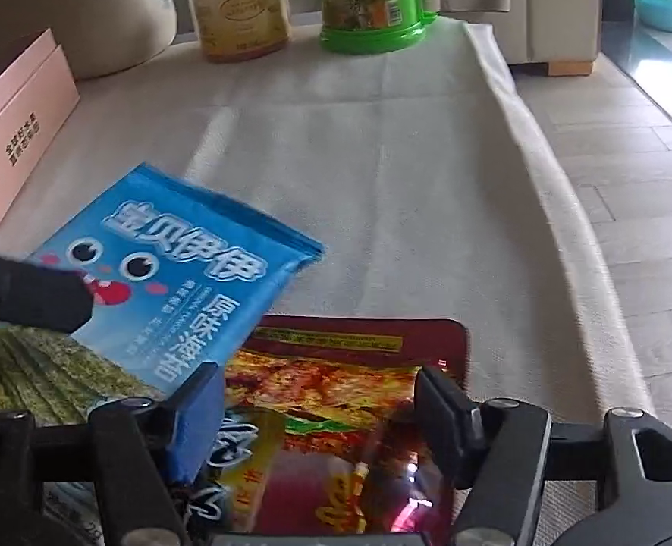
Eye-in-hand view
quick q: pixel (193, 48) farther from cam than pixel (475, 296)? Answer yes or no. Answer: yes
Of pixel (423, 233) and pixel (116, 504), is the latter farther from the camera? Answer yes or no. Answer: no
Is pixel (538, 154) nearer the camera than pixel (285, 17), or is it the reverse? Use a full sentence. Answer: Of pixel (538, 154) and pixel (285, 17), the lower depth value goes to pixel (538, 154).
How far away from the viewer does pixel (130, 72) sit? Use a full sentence. Answer: Pixel (130, 72) has a depth from the camera of 45.1 centimetres.
I need the actual distance from pixel (193, 48) to pixel (130, 72), not the on-screen one. Use a full sentence. Answer: The vector from pixel (193, 48) to pixel (130, 72) has a length of 6.4 centimetres.
